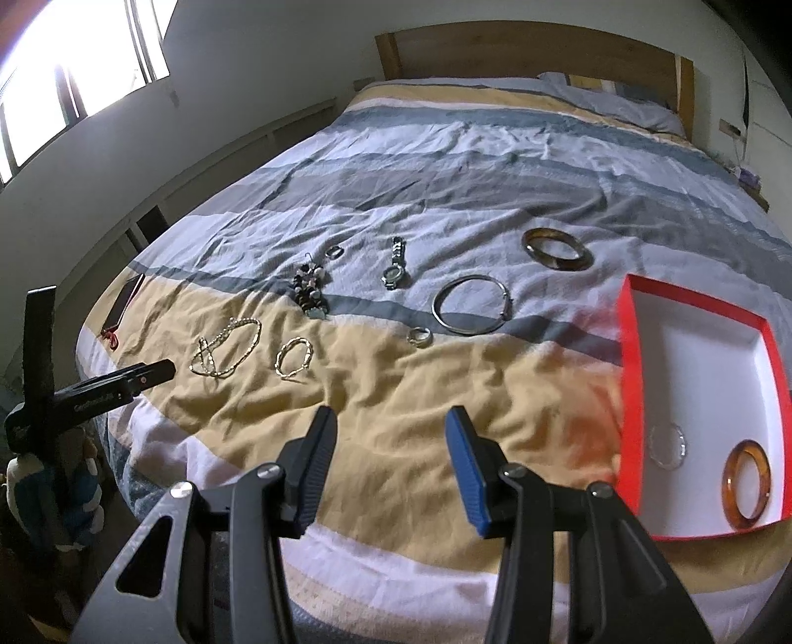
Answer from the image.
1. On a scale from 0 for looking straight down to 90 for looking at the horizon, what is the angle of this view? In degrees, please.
43°.
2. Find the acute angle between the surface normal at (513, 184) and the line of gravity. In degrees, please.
0°.
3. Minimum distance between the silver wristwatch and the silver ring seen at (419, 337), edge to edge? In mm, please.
61 millimeters.
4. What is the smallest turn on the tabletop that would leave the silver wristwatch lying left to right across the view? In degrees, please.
81°.
